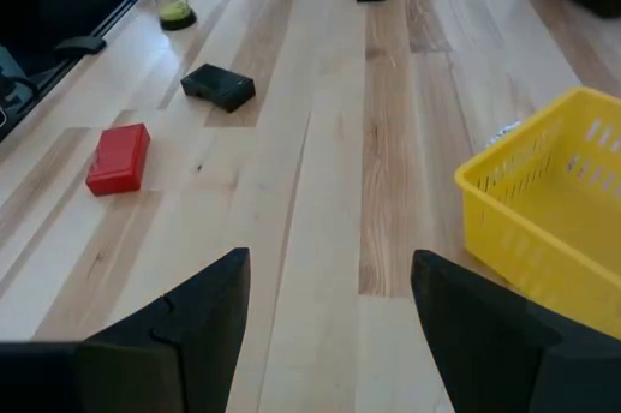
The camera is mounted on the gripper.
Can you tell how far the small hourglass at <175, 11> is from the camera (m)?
0.462
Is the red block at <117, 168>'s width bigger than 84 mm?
Nope
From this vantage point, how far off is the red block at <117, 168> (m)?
0.279
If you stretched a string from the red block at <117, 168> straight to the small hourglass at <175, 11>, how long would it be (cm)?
27.3
